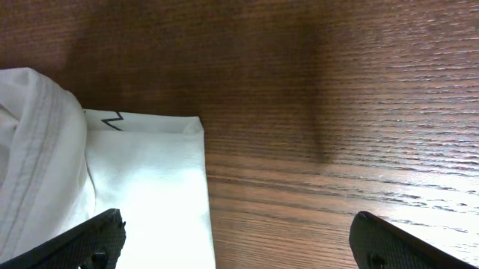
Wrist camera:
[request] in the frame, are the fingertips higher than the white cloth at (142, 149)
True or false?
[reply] False
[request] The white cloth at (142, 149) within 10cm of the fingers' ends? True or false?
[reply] True
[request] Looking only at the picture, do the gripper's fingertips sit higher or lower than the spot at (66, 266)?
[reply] Higher
